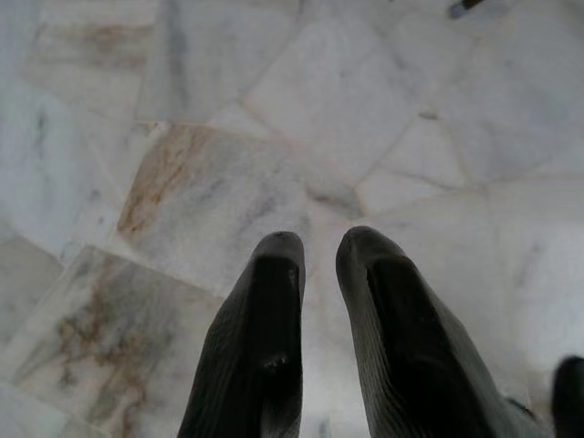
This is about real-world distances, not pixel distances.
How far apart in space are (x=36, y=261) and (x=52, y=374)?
0.820 feet

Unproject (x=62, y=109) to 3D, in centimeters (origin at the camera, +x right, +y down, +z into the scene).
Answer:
(-55.6, -26.3, 88.8)

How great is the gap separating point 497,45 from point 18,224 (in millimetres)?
1139

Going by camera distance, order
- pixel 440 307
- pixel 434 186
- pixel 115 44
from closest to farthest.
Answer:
pixel 440 307 < pixel 434 186 < pixel 115 44

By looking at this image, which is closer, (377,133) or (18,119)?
(377,133)

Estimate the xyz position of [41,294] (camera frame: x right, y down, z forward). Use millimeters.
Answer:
(-558, 164, 817)

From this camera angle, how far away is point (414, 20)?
802 millimetres

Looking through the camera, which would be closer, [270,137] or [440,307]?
[440,307]

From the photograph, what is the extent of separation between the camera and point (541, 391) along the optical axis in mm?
605

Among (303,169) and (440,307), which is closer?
(440,307)

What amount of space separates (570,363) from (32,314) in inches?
41.09

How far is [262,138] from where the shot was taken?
0.781 metres

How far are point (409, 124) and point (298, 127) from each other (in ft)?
0.723

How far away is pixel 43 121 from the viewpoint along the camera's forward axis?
35.13 inches

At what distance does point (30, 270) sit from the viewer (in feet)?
2.743

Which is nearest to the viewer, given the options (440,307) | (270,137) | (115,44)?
(440,307)

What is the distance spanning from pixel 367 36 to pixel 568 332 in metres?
0.680

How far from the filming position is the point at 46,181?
0.867m

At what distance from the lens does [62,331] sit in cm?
78.7

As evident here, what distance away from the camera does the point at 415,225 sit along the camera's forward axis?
689 mm

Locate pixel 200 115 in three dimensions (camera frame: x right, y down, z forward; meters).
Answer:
(-0.209, -0.230, 0.823)

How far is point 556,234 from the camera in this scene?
64.7 cm

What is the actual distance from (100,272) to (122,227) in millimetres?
105
